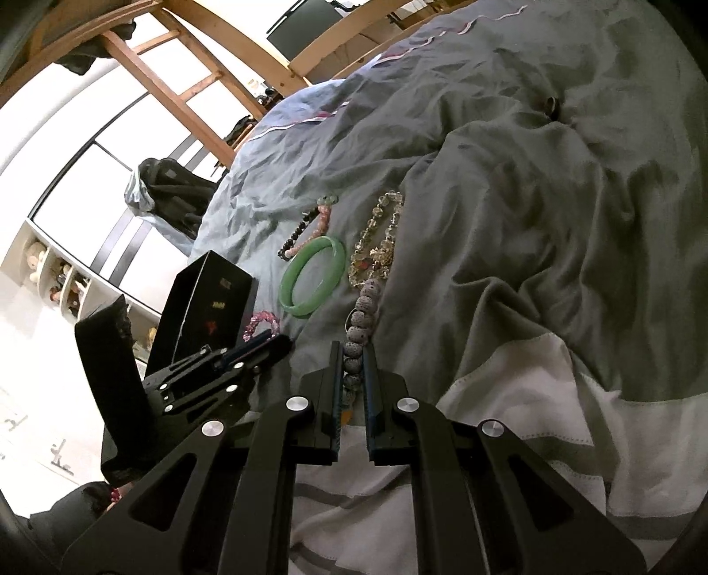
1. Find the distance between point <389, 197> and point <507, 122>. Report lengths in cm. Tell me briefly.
The distance separating point <389, 197> and point <507, 122> is roughly 10.6 cm.
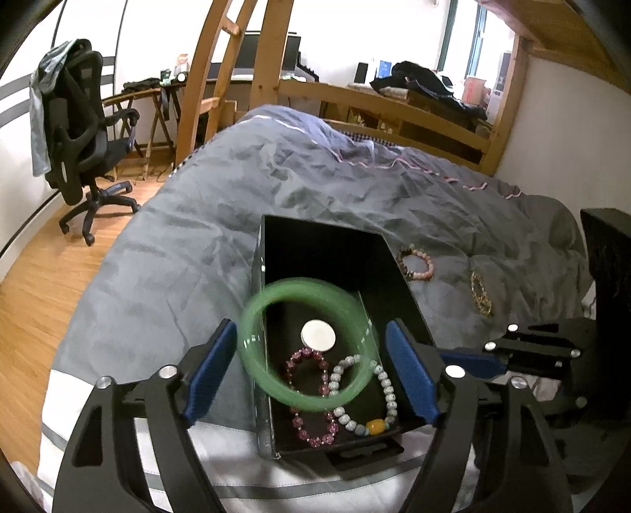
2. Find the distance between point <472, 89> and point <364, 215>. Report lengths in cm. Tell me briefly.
The distance separating point <472, 89> and point <364, 215> is roughly 143.0 cm.
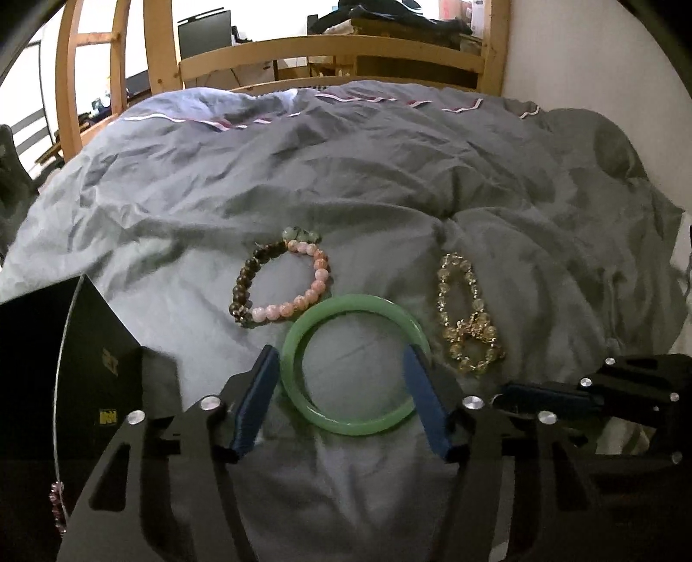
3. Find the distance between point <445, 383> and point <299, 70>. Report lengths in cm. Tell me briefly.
The distance separating point <445, 383> and point <299, 70> is roughly 190.0 cm.
